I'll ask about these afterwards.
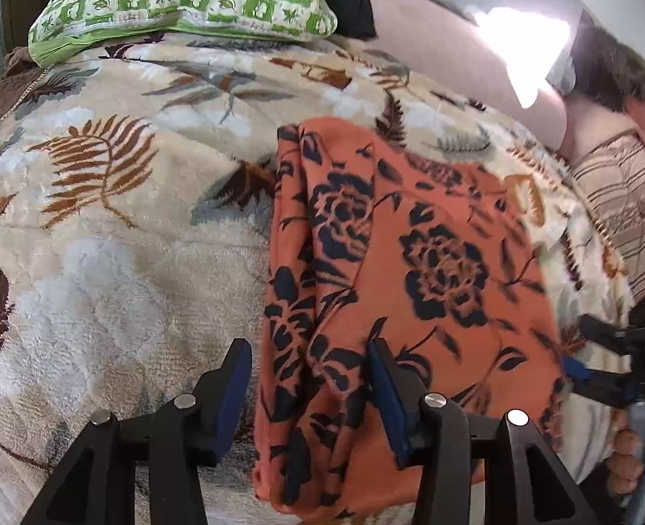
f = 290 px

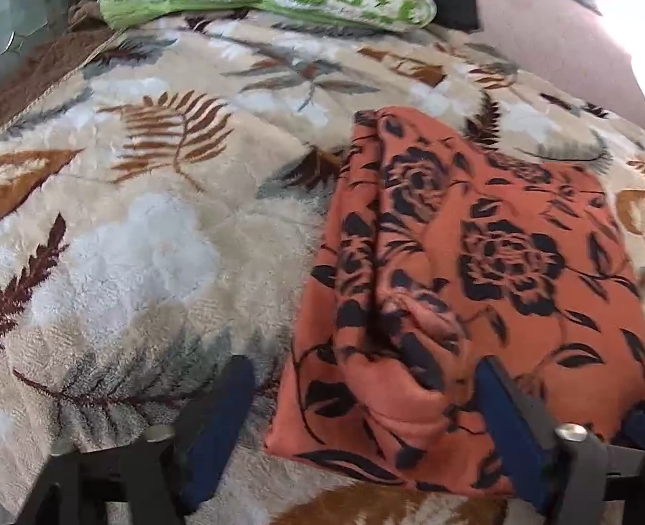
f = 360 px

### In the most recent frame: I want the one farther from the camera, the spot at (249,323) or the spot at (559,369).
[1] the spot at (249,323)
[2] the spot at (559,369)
[1] the spot at (249,323)

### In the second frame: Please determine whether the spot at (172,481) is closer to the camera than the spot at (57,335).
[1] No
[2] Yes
[2] Yes

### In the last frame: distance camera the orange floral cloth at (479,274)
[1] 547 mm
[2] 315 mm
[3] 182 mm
[3] 182 mm

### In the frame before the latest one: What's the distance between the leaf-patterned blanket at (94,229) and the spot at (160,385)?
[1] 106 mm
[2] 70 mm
[1] 106 mm

